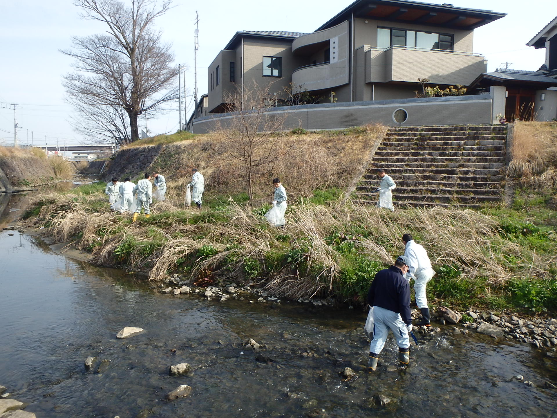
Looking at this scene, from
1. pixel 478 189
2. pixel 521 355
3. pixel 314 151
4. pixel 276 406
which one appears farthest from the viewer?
pixel 314 151

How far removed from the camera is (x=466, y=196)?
13.6 meters

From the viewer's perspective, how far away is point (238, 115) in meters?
15.5

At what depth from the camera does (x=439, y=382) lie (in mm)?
5707

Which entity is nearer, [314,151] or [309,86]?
[314,151]

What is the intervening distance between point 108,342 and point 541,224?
10396 millimetres

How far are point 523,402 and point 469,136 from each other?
14.1 meters

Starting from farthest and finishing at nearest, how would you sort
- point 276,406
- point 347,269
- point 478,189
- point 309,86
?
point 309,86, point 478,189, point 347,269, point 276,406

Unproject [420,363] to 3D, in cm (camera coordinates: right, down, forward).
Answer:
(212, 231, 619)

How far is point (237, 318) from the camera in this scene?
8.02 meters

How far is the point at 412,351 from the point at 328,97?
76.9 ft

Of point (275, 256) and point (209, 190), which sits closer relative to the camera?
point (275, 256)

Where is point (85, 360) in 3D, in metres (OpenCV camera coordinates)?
(-2.94, 2.30, 6.29)

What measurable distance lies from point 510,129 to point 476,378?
1386 centimetres

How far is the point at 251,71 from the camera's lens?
2917 cm

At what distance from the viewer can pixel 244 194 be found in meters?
16.4

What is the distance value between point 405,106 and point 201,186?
37.5 feet

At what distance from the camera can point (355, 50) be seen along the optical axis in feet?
82.2

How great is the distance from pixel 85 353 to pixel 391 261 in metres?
5.92

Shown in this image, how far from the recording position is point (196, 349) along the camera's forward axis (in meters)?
6.70

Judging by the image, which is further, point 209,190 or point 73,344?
point 209,190

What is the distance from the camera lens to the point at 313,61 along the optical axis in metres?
29.9

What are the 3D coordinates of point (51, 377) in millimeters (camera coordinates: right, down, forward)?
(-3221, 2397, 5883)
